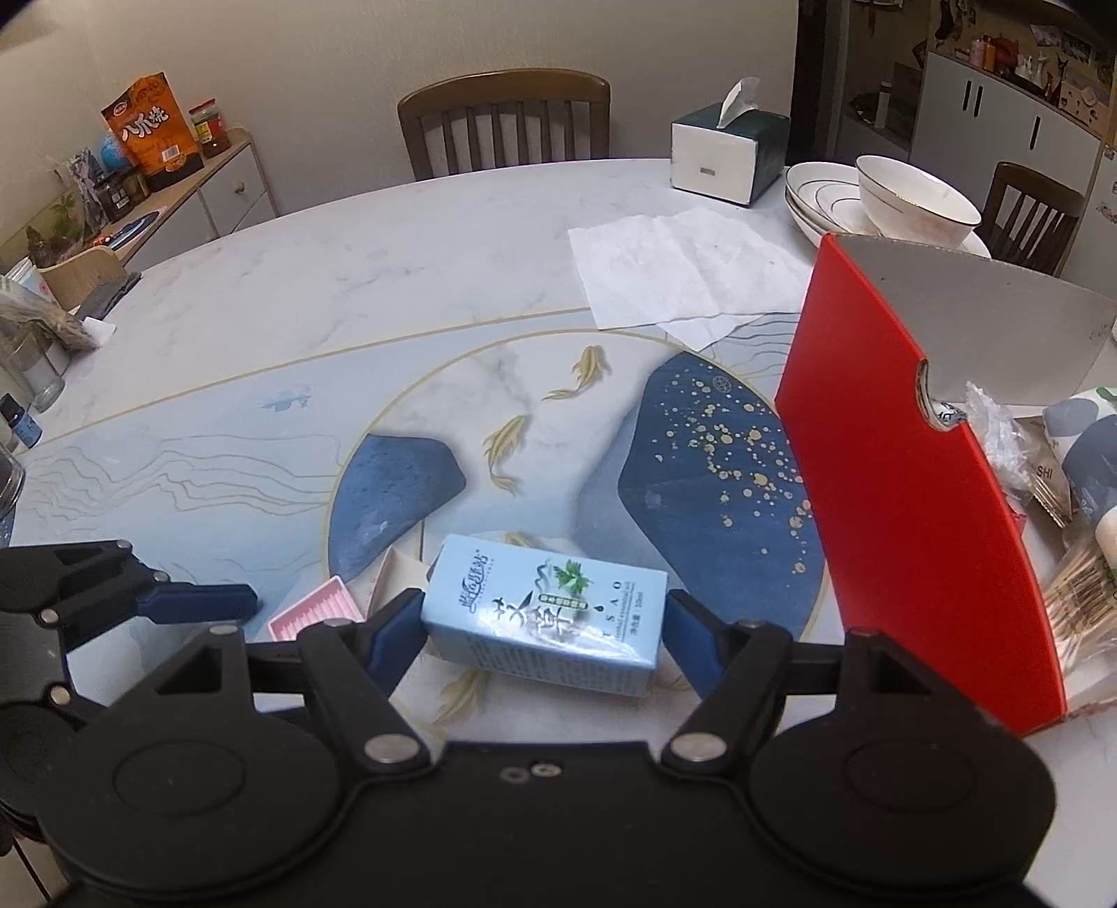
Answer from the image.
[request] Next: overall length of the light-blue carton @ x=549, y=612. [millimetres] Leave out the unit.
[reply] 62
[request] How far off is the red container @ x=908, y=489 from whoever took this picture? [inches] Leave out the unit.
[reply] 5.7
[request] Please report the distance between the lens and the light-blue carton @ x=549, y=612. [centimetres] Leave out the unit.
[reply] 12.9
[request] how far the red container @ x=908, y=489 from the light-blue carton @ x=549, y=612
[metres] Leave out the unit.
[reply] 0.127
